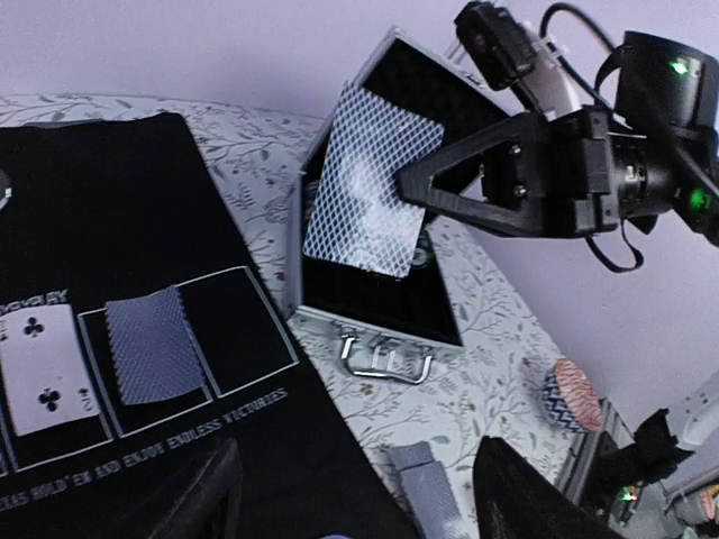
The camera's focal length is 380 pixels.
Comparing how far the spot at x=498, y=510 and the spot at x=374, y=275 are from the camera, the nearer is the spot at x=498, y=510.
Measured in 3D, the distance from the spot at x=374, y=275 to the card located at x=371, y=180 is 0.26 meters.
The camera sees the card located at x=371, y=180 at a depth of 0.18 meters.
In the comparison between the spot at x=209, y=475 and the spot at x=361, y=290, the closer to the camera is the spot at x=209, y=475.
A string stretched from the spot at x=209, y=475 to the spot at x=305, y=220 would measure 0.34 meters.
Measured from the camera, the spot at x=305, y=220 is 0.40 meters away.
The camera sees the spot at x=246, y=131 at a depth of 0.52 meters.
